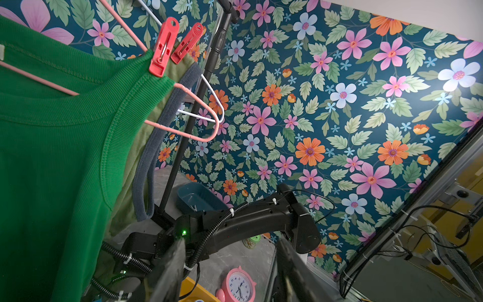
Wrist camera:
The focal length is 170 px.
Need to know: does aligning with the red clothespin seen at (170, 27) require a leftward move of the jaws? Yes.
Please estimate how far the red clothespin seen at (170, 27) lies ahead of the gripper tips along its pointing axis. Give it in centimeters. 15.2
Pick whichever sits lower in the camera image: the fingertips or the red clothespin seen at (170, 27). The fingertips.
